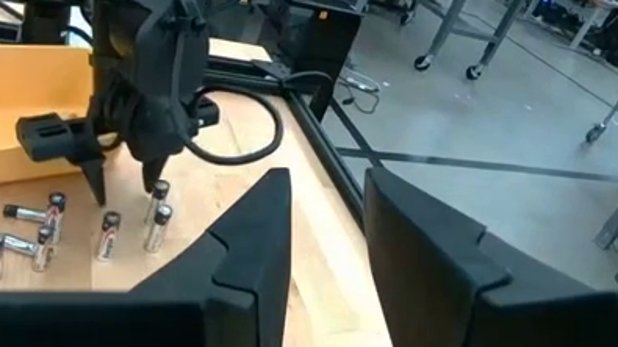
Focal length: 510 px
how much distance between gripper fingers and the battery at [111, 218]
Give it in mm. The fingertips are 346 millimeters from the battery at [111, 218].
